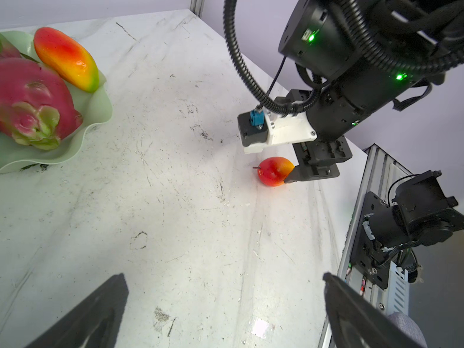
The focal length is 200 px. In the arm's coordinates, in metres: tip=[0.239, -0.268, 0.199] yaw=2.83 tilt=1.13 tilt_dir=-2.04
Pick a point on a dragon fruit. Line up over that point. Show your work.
Dragon fruit: pixel (24, 101)
Where the gripper would land: (177, 316)
Offset right in the picture ≈ -0.199 m
Offset up in the picture ≈ 0.174 m
Picture right, in the arm's axes = (cos(yaw), sin(yaw)) = (cos(2.83), sin(2.83)) = (-0.952, 0.307)
Picture up, in the arm's axes = (-sin(yaw), cos(yaw)) = (-0.307, -0.952)
Move = offset right · picture right + offset up · picture up = -0.199 · (-0.952, 0.307) + 0.174 · (-0.307, -0.952) = (0.136, -0.227) m
Target = tip + move = (0.239, -0.268) + (0.136, -0.227) = (0.375, -0.495) m
Length of the move = √(0.136² + (-0.227)²) = 0.265 m
Lined up already (within 0.02 m)? 0.265 ≥ 0.02, so no
